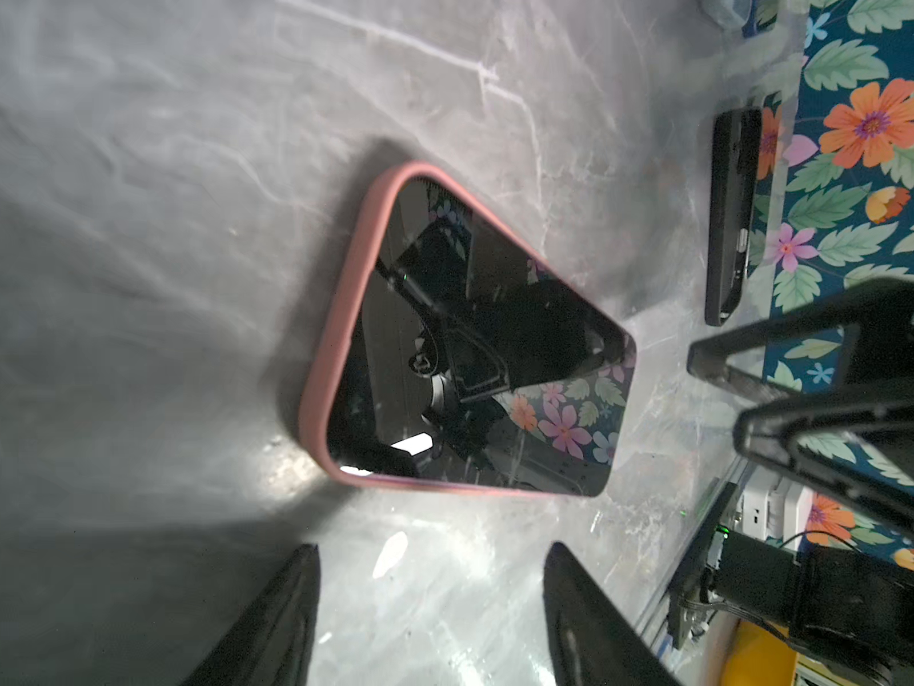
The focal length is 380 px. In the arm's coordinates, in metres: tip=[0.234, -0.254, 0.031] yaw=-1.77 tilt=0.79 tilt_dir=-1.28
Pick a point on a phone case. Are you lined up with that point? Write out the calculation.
Phone case: at (338, 320)
Spot straight below the gripper: (377, 526)
Gap right in the picture ≈ -0.016 m
Gap up in the picture ≈ 0.057 m
Picture right, in the arm's axes = (cos(yaw), sin(yaw)) = (cos(-1.77), sin(-1.77)) = (-0.198, -0.980)
Picture up, in the arm's axes = (-sin(yaw), cos(yaw)) = (0.980, -0.198)
Move = gap right × picture right + gap up × picture up = -0.016 × (-0.198, -0.980) + 0.057 × (0.980, -0.198) = (0.059, 0.004) m
New position = tip + move = (0.234, -0.254) + (0.059, 0.004) = (0.293, -0.250) m
Length of the move = √(0.059² + 0.004²) = 0.059 m
Lined up (within 0.02 m)? 0.059 ≥ 0.02, so no
